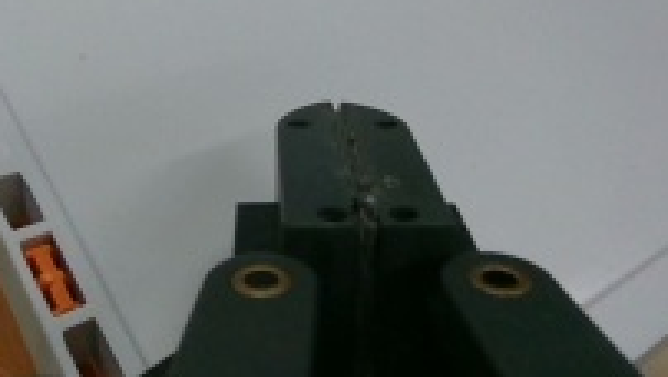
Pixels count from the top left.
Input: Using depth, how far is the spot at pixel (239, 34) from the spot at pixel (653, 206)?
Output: Approx. 7.7 cm
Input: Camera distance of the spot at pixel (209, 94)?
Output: Approx. 11.6 cm
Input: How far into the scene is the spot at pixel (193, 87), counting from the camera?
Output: Approx. 11.6 cm
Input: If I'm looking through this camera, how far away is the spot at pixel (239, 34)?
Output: Approx. 13.5 cm
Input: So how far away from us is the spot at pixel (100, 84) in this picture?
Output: Approx. 11.0 cm
